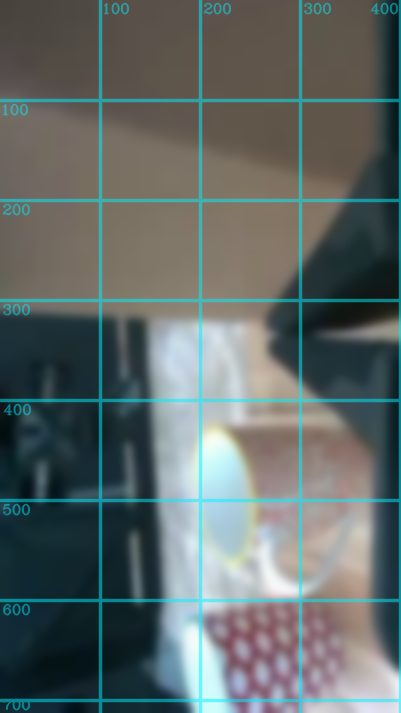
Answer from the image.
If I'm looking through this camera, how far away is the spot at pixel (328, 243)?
73 mm.
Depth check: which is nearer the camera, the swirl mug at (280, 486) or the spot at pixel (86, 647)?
The swirl mug at (280, 486).
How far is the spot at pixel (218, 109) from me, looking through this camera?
136 mm.
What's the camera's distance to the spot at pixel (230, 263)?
248 mm.
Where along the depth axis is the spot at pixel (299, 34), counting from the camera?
154 mm.
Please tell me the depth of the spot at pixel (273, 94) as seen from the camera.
146 mm.
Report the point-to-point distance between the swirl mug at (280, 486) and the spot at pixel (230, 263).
132 mm.
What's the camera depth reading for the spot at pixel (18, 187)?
155 mm.
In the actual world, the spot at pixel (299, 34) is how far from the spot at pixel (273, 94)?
29 mm.
